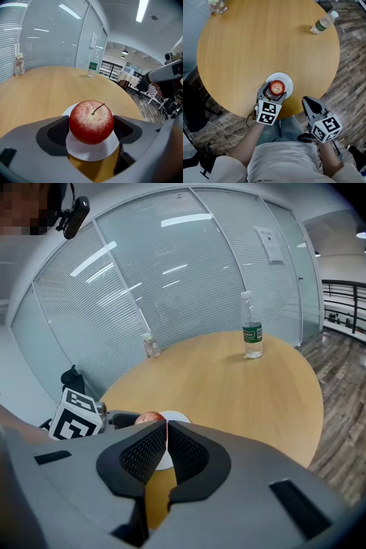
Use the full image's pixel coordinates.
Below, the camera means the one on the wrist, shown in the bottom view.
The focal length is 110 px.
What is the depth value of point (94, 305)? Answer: 73.1 centimetres.
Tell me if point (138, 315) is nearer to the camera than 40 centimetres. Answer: No.
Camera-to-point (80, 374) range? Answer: 83.4 centimetres.
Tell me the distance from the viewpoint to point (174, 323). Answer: 94.9 centimetres.
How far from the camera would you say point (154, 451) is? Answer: 7.6 centimetres.
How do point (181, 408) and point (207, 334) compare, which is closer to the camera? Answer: Point (181, 408).
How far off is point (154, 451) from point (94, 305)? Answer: 121.1 centimetres.
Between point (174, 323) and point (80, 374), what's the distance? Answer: 110.5 centimetres.
